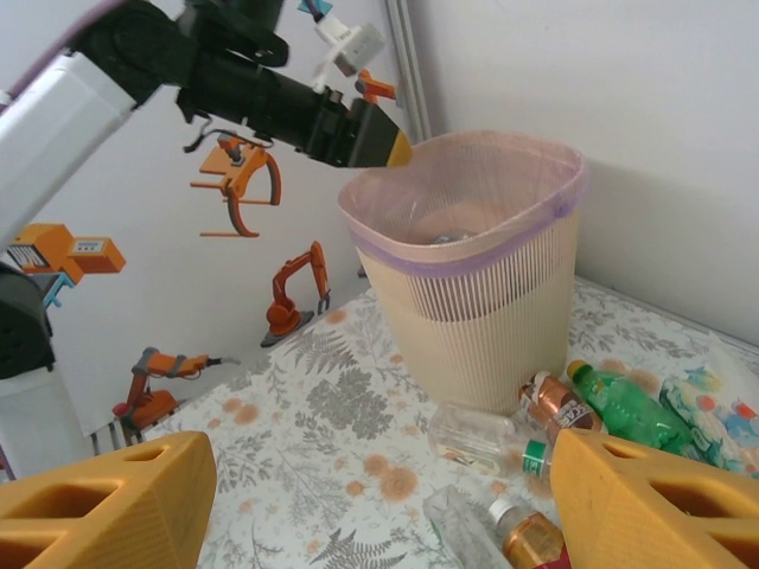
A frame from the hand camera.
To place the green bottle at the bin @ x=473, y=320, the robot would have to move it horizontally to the left in the image.
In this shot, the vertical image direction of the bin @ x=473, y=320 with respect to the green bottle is up.
